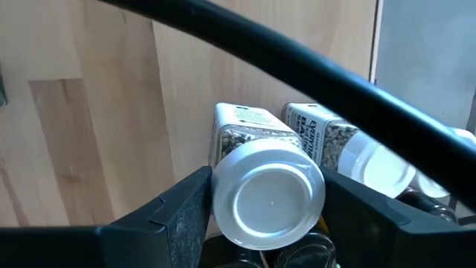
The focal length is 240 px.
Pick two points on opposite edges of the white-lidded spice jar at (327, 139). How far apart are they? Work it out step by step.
Real size ≈ 10.9 cm
Endpoints: (283, 112), (405, 188)
Apparent size = √((405 - 283)² + (188 - 112)²) = 144 px
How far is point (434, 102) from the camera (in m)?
1.312
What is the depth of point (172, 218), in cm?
6.1
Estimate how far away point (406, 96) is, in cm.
126.0
